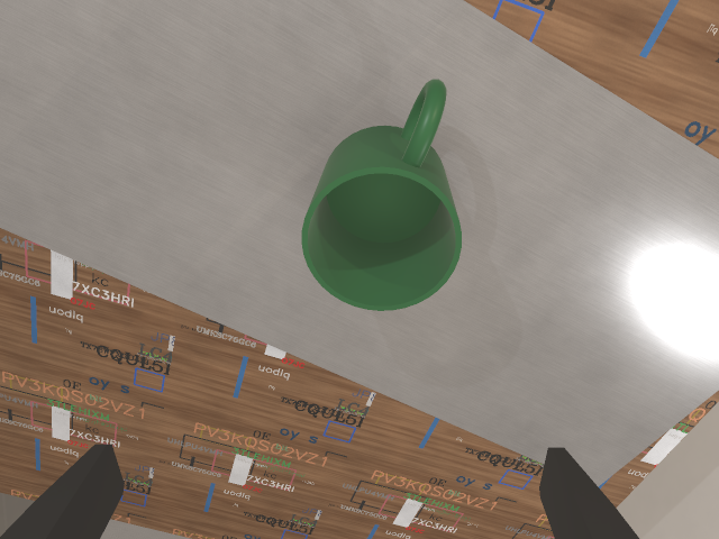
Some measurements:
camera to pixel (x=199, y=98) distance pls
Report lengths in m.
0.290 meters
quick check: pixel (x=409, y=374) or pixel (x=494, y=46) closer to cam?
pixel (x=494, y=46)
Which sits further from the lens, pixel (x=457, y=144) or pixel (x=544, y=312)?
pixel (x=544, y=312)
